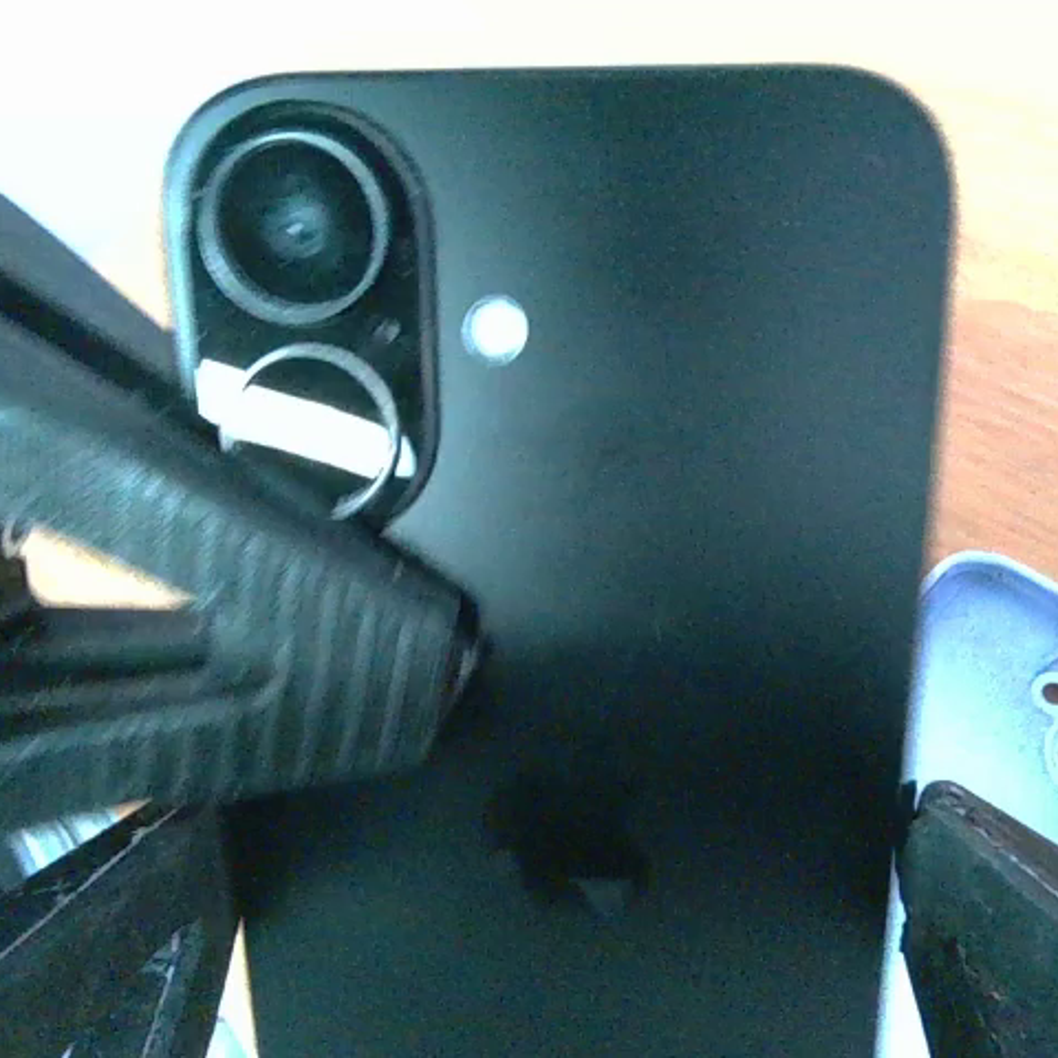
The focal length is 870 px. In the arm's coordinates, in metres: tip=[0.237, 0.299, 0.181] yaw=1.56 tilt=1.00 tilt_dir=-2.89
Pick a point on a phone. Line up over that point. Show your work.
Phone: pixel (591, 331)
Going straight down, the gripper lands at: (568, 829)
Error right in the picture ≈ 0.017 m
Error up in the picture ≈ 0.036 m
Picture right, in the arm's axes = (cos(yaw), sin(yaw)) = (cos(1.56), sin(1.56)) = (0.011, 1.000)
Picture up, in the arm's axes = (-sin(yaw), cos(yaw)) = (-1.000, 0.011)
Move = error right · picture right + error up · picture up = 0.017 · (0.011, 1.000) + 0.036 · (-1.000, 0.011) = (-0.036, 0.017) m
New position = tip + move = (0.237, 0.299) + (-0.036, 0.017) = (0.201, 0.316) m
Length of the move = √((-0.036)² + 0.017²) = 0.040 m
Lined up before the move (within 0.02 m)? 0.040 ≥ 0.02, so no
